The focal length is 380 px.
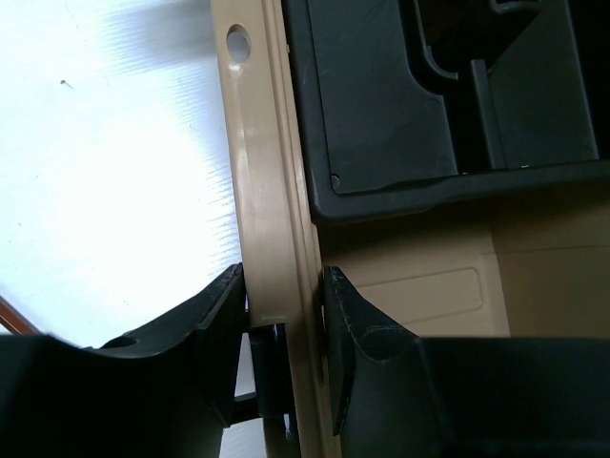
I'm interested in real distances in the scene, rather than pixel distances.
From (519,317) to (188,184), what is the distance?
0.931 ft

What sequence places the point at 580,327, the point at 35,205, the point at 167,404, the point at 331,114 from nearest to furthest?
the point at 167,404 < the point at 331,114 < the point at 580,327 < the point at 35,205

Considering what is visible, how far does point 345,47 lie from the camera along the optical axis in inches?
6.88

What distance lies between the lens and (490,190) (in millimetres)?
170

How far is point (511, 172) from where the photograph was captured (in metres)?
0.173

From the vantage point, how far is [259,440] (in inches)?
11.38

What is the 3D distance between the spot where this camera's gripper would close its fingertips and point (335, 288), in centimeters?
3.7

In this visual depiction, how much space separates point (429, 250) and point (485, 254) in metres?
0.056

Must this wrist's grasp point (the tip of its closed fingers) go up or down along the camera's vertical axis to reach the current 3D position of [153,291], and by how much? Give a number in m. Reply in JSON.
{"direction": "down", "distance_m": 0.028}

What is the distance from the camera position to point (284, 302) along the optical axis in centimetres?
13.9

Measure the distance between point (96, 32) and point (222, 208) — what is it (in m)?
0.171

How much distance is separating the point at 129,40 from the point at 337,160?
0.237m

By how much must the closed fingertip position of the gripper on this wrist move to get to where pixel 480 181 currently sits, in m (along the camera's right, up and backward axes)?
(0.088, 0.040, -0.019)

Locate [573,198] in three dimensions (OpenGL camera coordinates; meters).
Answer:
(0.183, 0.022, -0.246)

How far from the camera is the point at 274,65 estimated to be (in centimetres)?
14.8

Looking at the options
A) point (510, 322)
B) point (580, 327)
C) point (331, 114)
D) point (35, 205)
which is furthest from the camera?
point (510, 322)

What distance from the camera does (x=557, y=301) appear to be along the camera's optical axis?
266 millimetres

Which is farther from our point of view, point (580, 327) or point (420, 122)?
point (580, 327)

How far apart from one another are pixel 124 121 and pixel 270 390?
246 mm

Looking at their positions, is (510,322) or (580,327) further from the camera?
(510,322)

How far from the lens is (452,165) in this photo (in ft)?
0.597

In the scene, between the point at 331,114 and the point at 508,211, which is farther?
the point at 508,211

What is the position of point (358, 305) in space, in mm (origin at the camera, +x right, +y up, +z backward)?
(16, -20, -100)

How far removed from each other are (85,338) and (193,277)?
3.53 inches

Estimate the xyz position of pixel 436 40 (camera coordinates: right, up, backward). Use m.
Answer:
(0.071, 0.098, -0.190)

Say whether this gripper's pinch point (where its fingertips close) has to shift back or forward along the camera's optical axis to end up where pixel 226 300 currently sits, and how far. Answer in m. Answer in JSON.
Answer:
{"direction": "back", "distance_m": 0.040}

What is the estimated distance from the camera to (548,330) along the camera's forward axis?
0.884 feet
